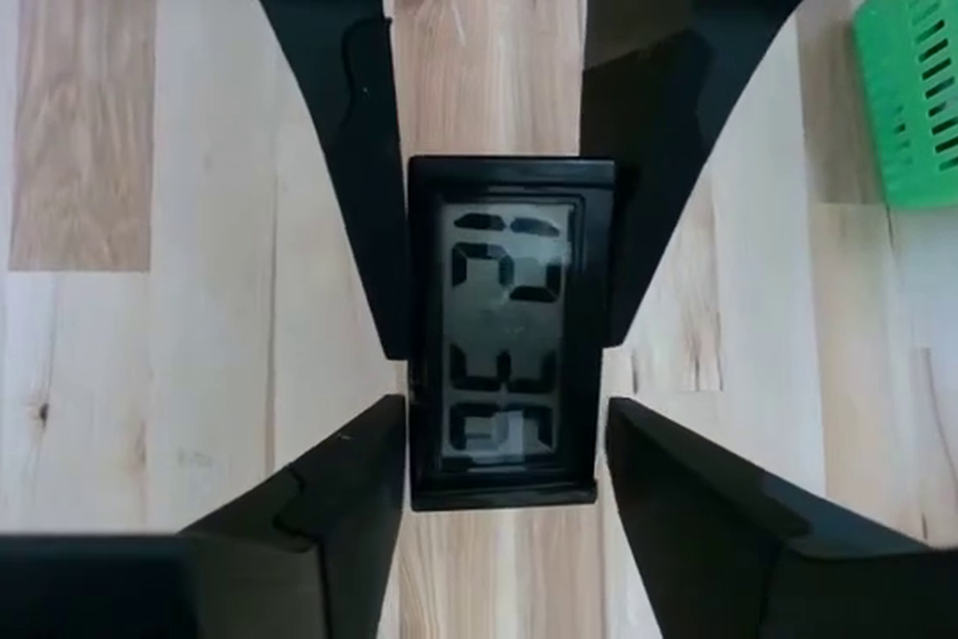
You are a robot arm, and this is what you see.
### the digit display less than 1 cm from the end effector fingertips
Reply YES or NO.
NO

